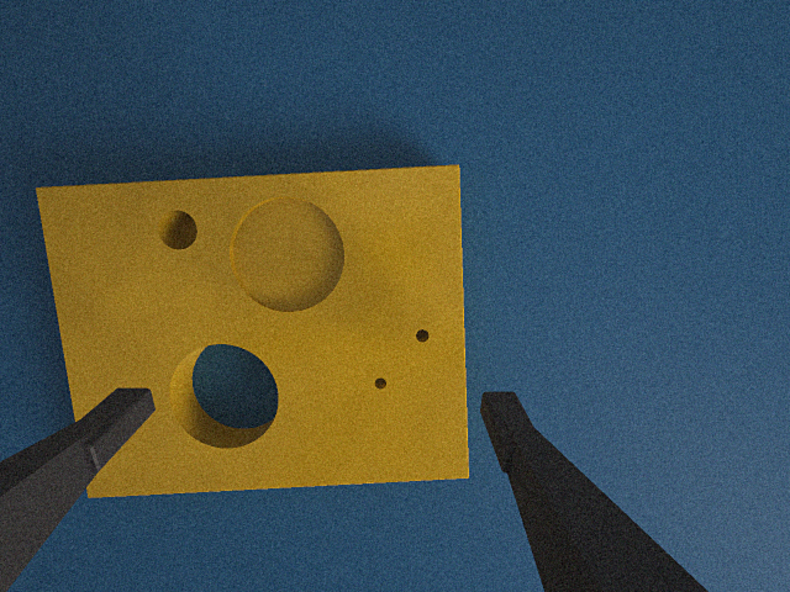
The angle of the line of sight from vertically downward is 7°.
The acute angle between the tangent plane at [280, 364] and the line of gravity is 90°.
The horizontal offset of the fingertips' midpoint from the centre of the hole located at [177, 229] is 3 inches.
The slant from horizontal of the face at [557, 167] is 0°.
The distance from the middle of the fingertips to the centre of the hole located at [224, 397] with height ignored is 2 inches.
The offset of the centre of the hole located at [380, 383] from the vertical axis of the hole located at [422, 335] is 1 inch.
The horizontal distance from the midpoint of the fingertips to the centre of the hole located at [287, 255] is 2 inches.
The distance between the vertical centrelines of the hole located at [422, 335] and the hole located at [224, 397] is 3 inches.
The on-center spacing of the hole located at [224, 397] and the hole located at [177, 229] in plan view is 3 inches.
